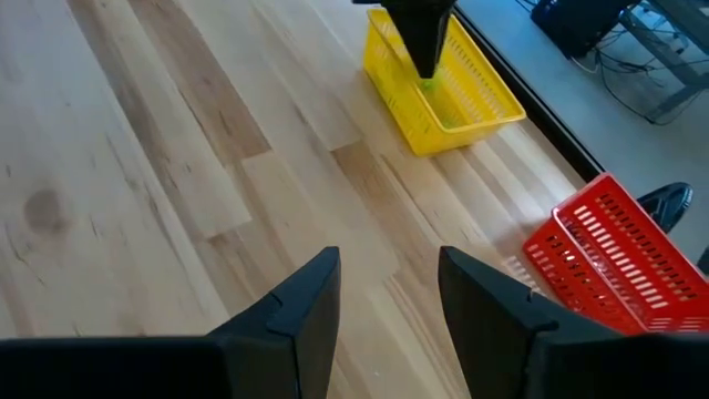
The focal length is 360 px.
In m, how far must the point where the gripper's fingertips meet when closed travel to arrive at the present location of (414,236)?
0.198

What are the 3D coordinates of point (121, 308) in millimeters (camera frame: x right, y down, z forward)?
(-142, 64, 209)

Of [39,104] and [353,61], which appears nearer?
[39,104]

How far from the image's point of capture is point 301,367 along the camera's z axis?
0.061 m

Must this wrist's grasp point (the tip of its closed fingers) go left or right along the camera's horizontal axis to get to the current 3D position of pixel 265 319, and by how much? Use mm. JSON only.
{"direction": "left", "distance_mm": 28}

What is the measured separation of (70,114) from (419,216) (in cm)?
27.6

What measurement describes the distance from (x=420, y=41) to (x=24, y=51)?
0.986ft

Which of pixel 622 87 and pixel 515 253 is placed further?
pixel 622 87

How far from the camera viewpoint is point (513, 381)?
0.066 metres

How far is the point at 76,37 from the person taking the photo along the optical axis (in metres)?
0.286

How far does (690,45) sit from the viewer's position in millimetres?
2449

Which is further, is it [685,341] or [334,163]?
[334,163]

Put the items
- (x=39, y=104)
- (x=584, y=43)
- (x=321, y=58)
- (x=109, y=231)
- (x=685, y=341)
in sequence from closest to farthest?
(x=685, y=341) → (x=109, y=231) → (x=39, y=104) → (x=321, y=58) → (x=584, y=43)

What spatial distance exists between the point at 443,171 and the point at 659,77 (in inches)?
139.13

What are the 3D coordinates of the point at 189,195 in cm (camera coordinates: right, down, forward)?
(-12.3, -0.3, 25.6)

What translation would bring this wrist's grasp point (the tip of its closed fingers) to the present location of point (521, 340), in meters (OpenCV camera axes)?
(0.017, 0.006, -0.047)

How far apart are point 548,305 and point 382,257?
0.713 feet

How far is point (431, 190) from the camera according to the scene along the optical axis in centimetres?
33.6

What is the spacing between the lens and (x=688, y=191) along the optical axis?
401 millimetres

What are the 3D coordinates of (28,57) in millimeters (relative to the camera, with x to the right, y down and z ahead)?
(-248, -106, 264)

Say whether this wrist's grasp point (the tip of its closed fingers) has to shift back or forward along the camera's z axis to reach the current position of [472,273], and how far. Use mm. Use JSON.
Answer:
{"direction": "back", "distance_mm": 23}

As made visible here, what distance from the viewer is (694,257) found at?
190.9 centimetres

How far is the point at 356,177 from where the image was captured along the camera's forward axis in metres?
0.313

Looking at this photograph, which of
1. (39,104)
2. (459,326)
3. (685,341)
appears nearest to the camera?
(685,341)

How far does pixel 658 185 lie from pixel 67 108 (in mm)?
2746

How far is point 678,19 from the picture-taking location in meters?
2.196
